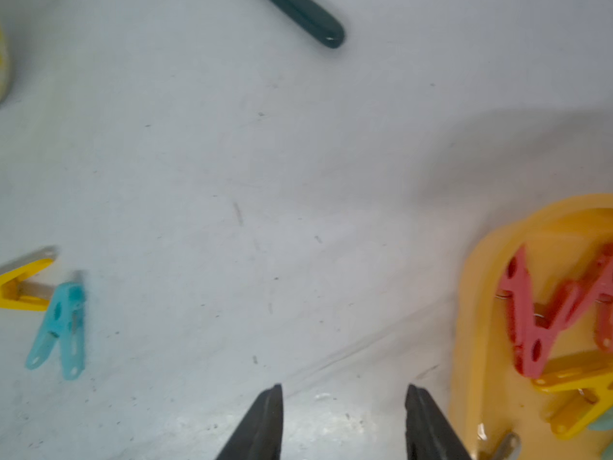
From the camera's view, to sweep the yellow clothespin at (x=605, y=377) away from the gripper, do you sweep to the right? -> Yes
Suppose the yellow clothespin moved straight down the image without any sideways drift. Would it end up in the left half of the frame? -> No
